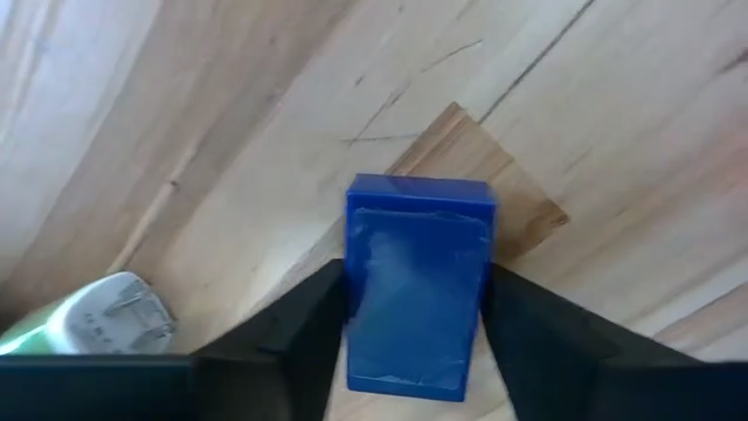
> Does the width of the blue block exceed 6.3 centimetres?
(a) Yes
(b) No
(b)
> The length of the blue block is what?
(a) 5.6 centimetres
(b) 7.9 centimetres
(a)
